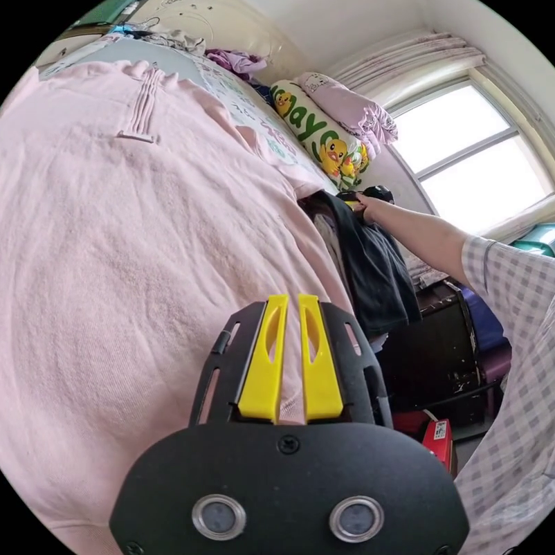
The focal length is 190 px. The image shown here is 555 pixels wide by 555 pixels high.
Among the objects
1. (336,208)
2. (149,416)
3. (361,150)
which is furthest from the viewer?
(361,150)

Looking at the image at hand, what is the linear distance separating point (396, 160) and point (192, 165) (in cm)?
187.8

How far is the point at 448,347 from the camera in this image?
28.94 inches

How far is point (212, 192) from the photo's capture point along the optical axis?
0.243 m

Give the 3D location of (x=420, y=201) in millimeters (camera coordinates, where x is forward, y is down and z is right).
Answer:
(1311, -675, 1202)

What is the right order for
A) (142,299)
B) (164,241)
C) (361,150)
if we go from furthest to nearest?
(361,150) → (164,241) → (142,299)

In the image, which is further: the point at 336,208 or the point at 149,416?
the point at 336,208

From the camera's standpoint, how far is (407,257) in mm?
1315

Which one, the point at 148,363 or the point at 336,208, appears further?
the point at 336,208

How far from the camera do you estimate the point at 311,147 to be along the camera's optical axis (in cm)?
112.4

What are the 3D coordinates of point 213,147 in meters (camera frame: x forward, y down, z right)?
(0.300, -0.237, -0.119)

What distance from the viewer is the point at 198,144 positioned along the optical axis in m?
0.271

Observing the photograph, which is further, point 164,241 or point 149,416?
point 164,241

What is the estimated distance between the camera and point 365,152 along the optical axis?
1.146 m

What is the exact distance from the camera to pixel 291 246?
1.030 feet

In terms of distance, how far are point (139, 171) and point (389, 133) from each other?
1.568m

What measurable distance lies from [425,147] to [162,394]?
237.9 cm

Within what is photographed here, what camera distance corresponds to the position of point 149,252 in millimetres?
154

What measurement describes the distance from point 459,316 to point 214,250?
1.144 m

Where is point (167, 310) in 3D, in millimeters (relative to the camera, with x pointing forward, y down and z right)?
(145, 26, -91)

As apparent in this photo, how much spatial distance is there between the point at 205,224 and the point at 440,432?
1.091 m

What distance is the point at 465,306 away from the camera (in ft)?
2.249

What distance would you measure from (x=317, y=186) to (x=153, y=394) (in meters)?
0.527
